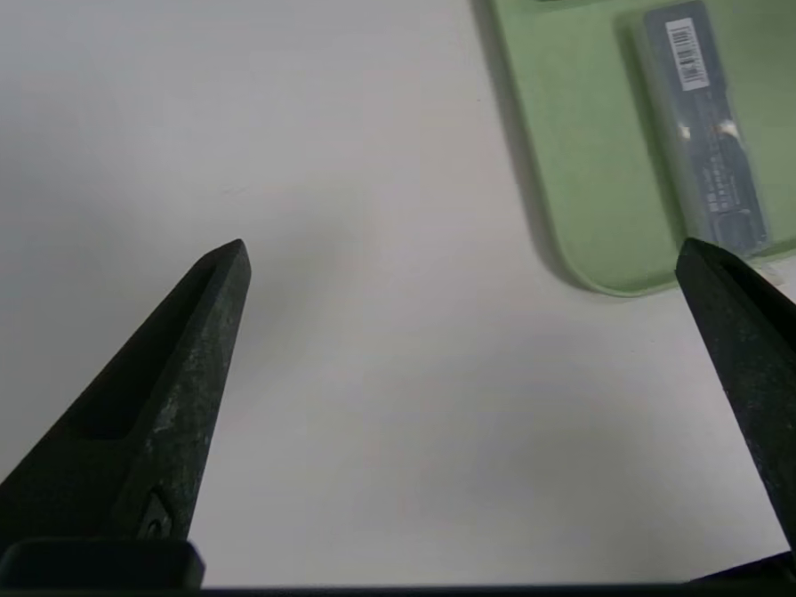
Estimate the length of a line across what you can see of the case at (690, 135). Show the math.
Actual size: about 3.5 cm
Edge pixels: (663, 143), (736, 123)
Apparent size = sqrt((736 - 663)^2 + (143 - 123)^2) = 76 px
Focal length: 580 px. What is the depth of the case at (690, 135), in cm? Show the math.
Depth = focal length * actual size / apparent size = 580 * 3.5 / 76 = 26.7 cm
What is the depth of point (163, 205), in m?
0.27
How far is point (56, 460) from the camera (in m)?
0.07
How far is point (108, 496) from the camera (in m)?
0.07
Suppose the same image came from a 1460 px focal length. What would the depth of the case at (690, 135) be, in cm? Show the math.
Depth = focal length * actual size / apparent size = 1460 * 3.5 / 76 = 67.2 cm
